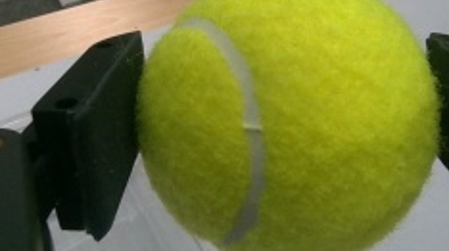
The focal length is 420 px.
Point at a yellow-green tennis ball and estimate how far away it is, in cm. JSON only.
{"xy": [288, 96], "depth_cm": 7.9}
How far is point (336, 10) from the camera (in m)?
0.09
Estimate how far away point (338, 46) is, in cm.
8.2
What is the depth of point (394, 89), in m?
0.08
